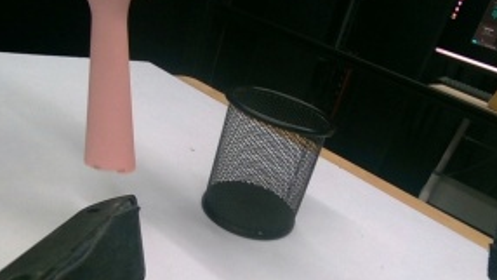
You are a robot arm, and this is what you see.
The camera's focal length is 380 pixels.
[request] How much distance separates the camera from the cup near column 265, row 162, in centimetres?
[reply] 27.2 cm or so.
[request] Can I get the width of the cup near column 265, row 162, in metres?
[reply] Somewhere near 0.076 m.
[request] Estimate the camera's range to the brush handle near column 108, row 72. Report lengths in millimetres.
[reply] The brush handle near column 108, row 72 sits about 219 mm away.
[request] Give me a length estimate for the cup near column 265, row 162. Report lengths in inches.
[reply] It's 5.0 in long.
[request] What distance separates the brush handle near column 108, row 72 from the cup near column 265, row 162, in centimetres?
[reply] 11.5 cm or so.
